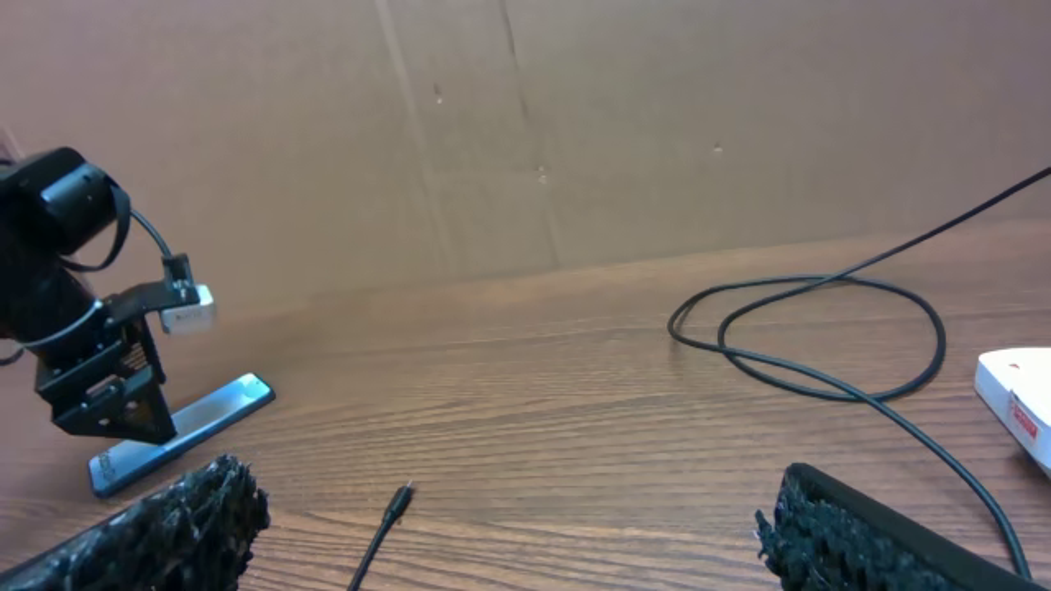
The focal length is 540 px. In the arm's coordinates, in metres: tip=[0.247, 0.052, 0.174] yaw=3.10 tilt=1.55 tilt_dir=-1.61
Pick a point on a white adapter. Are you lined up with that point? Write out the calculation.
White adapter: pixel (1012, 378)
Where the gripper would land, going straight down: below the image
Error right in the image: about 0.237 m
Error up in the image: about 0.169 m
Image right, in the arm's axes = (cos(yaw), sin(yaw)) = (cos(3.10), sin(3.10)) = (-0.999, 0.042)
Image up, in the arm's axes = (-sin(yaw), cos(yaw)) = (-0.042, -0.999)
Move = error right * image right + error up * image up = 0.237 * (-0.999, 0.042) + 0.169 * (-0.042, -0.999) = (-0.244, -0.159) m
Target = tip + move = (0.247, 0.052) + (-0.244, -0.159) = (0.003, -0.107) m
Length of the move = sqrt((-0.244)^2 + (-0.159)^2) = 0.291 m
Lined up (within 0.02 m)? 0.291 >= 0.02, so no
